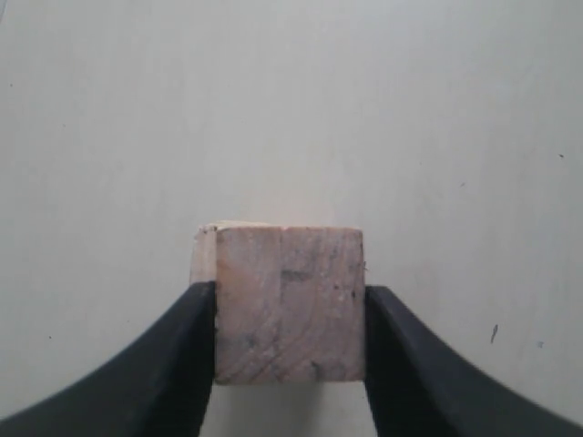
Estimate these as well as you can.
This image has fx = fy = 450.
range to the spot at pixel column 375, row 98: 38 cm
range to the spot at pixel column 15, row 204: 41 cm
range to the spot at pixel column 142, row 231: 39 cm
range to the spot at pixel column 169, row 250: 38 cm
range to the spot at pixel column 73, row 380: 37 cm
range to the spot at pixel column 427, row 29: 39 cm
